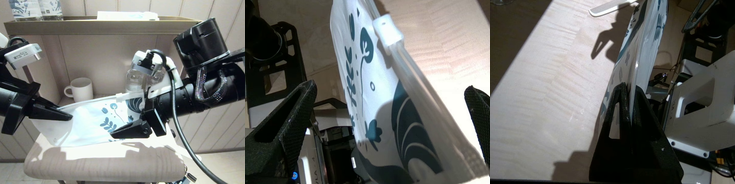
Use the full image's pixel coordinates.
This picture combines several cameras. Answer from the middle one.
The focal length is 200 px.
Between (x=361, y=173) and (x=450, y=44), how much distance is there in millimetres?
646

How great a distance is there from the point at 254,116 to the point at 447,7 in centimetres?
48.3

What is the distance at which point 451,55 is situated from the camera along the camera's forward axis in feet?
0.954

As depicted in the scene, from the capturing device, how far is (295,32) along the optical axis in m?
0.556

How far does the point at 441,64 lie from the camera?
290 millimetres

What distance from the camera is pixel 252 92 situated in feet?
1.700

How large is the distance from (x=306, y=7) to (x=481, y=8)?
1358mm

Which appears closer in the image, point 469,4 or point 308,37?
point 469,4

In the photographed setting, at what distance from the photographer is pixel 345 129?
834 millimetres

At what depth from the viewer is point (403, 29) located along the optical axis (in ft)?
1.051

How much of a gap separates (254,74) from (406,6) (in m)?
0.436

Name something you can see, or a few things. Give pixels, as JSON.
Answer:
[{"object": "small white slider", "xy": [388, 33]}]

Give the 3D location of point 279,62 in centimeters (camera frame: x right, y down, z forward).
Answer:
(-24.0, -7.9, 54.3)

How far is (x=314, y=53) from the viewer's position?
1.284 metres

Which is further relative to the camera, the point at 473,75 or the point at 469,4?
the point at 469,4

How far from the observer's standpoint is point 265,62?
1.734 feet

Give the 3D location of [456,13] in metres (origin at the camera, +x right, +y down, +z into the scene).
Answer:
(0.142, -0.125, 0.309)

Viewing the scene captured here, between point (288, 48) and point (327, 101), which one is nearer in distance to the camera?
point (288, 48)
